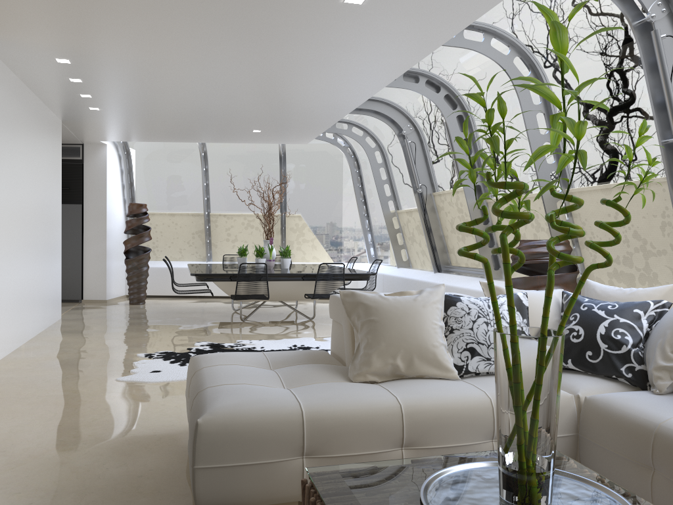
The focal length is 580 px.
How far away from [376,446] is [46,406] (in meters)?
2.72

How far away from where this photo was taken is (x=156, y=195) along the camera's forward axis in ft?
38.7

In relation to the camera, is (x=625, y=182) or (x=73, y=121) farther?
(x=73, y=121)

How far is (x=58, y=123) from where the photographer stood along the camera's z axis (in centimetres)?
831

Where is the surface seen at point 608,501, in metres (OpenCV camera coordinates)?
(0.82, 0.75, 1.76)

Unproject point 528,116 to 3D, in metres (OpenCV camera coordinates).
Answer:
(1.88, -1.33, 5.69)

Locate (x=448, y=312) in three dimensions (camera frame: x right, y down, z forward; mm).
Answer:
(631, 335, 3280)

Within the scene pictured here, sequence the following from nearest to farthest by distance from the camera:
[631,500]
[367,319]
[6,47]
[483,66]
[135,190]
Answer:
1. [631,500]
2. [367,319]
3. [6,47]
4. [483,66]
5. [135,190]

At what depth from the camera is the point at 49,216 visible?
7.80 m

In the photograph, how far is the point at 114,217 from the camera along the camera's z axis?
11026 millimetres

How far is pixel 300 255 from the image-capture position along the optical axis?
1217cm

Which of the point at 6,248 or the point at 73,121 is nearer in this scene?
the point at 6,248

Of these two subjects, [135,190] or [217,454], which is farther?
[135,190]

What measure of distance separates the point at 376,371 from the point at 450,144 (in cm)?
484

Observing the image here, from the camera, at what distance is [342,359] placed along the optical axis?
3.62m

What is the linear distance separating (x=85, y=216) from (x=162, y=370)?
643cm

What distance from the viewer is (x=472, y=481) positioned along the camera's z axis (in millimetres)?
1896

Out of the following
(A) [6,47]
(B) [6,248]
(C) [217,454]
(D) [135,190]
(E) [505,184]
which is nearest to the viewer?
(E) [505,184]

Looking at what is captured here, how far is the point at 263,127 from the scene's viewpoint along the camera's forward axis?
889cm

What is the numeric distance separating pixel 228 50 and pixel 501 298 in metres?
3.43

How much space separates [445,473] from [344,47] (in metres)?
4.09

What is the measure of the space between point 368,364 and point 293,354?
2.47ft

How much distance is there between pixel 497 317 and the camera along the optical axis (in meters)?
1.76
